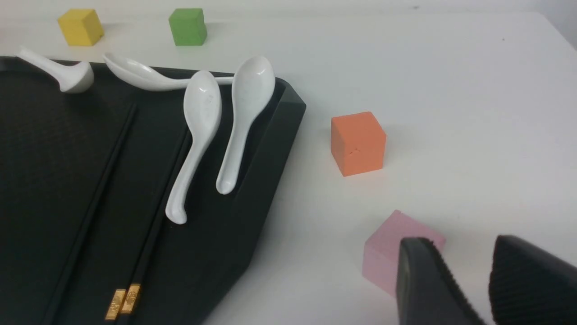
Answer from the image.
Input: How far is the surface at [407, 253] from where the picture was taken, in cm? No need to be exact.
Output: 10 centimetres.
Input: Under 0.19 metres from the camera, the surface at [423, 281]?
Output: Yep.
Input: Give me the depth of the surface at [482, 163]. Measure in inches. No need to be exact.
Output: 13 inches.
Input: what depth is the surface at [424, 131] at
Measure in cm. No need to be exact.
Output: 36 centimetres.
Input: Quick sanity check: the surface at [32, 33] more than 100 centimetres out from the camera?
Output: Nope.
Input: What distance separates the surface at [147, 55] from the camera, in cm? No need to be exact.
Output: 52 centimetres.
